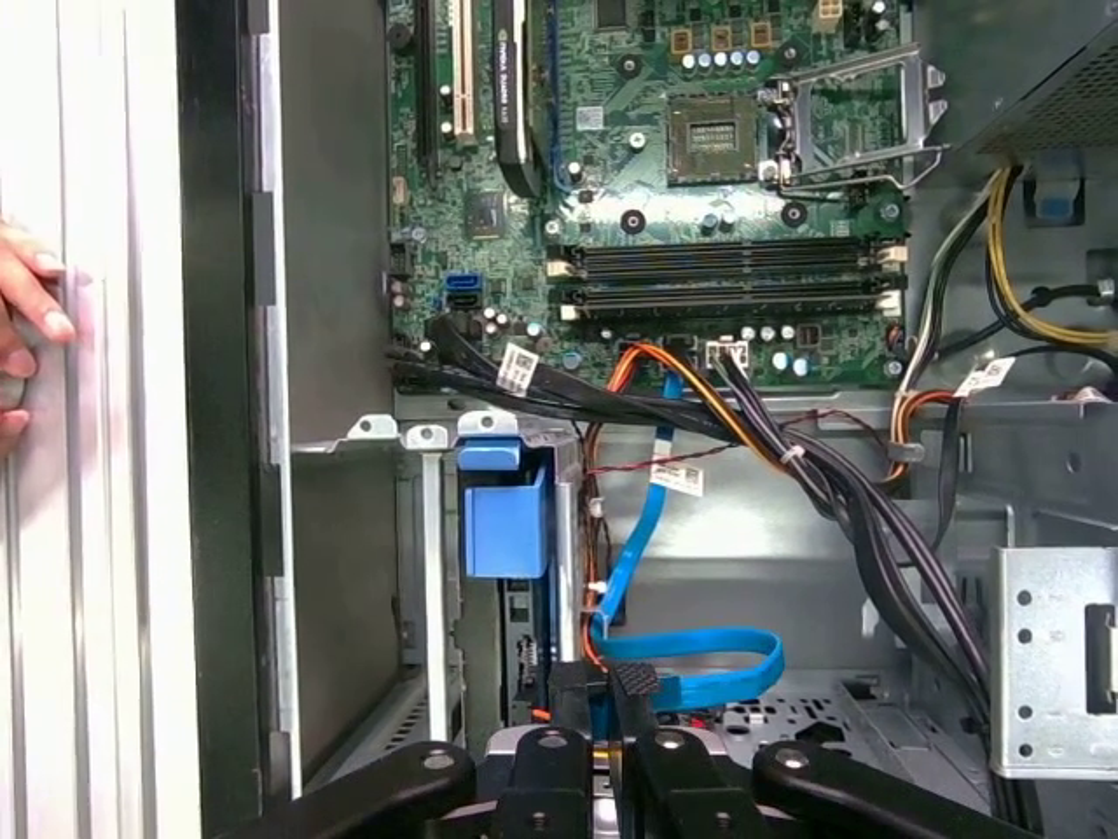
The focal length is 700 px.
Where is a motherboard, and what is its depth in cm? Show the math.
Location: (607, 161)
Opposite edges: (392, 194), (902, 194)
Span in pixels = 902 - 392 = 510 px
True span ≈ 24.4 cm
Distance from the camera = focal length * true span / span in pixels = 700 * 24.4 / 510 = 33.5 cm
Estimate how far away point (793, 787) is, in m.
0.107
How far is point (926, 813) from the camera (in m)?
0.098
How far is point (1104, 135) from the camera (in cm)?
27.2
